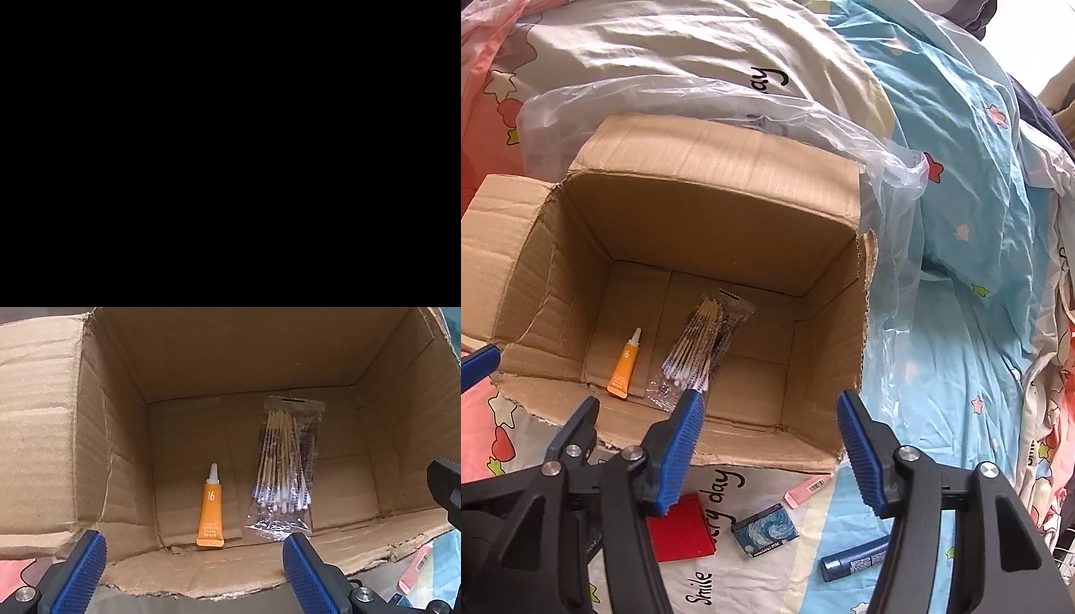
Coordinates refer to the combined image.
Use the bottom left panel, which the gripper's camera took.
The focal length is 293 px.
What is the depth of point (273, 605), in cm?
24.6
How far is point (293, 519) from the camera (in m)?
0.258
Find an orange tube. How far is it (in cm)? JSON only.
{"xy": [211, 510], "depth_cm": 25.7}
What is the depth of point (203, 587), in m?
0.116
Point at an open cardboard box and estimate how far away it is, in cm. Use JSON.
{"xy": [253, 334], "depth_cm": 20.4}
